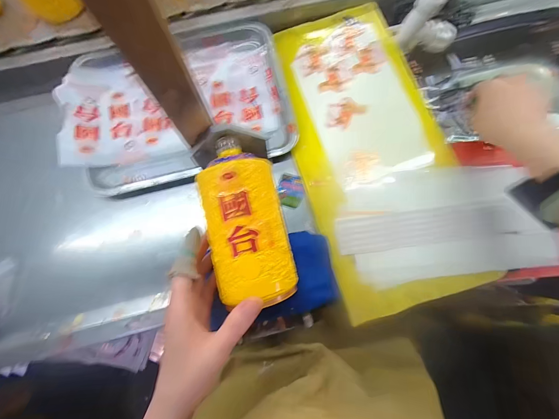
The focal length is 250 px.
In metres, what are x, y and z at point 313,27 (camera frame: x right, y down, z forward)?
(0.062, -0.335, 0.456)

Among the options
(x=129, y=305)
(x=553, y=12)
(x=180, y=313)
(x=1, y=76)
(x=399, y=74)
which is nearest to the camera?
(x=180, y=313)

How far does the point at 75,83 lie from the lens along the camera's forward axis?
1.336ft

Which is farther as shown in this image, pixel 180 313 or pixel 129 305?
pixel 129 305

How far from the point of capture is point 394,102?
41.9 cm

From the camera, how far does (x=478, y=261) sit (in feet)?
1.174

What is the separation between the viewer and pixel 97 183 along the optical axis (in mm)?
396

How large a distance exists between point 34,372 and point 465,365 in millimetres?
1200

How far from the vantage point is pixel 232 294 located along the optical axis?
0.833 feet

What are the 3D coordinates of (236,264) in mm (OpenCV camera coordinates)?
(-42, 55, 246)

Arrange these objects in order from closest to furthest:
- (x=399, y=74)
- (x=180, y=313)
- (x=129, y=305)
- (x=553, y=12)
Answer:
1. (x=180, y=313)
2. (x=129, y=305)
3. (x=399, y=74)
4. (x=553, y=12)

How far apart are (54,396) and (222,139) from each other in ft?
3.656

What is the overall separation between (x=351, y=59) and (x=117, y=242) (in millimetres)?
504

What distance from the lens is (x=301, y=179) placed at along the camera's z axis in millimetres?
404

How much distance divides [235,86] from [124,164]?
22.8 cm

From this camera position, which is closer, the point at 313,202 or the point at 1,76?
the point at 313,202

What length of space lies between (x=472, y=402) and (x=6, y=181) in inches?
45.06

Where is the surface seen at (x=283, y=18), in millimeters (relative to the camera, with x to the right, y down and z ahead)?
(8, -361, 468)

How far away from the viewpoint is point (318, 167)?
40.4cm

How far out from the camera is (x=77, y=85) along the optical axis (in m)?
0.407

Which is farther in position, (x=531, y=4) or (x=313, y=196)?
(x=531, y=4)

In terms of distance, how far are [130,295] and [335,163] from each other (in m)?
0.372

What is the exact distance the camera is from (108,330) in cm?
34.3
